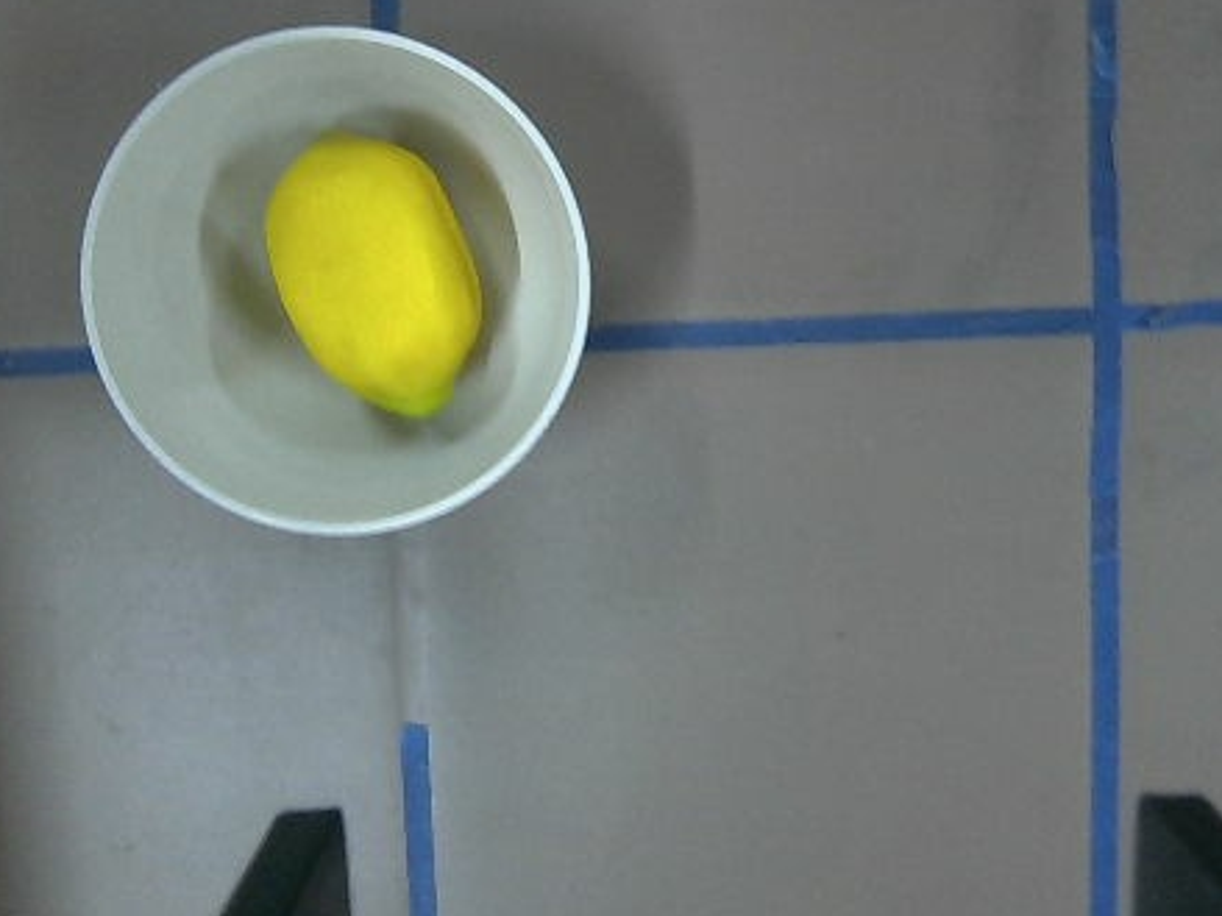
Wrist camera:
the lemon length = 0.093 meters
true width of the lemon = 0.058 meters
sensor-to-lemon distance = 0.395 meters
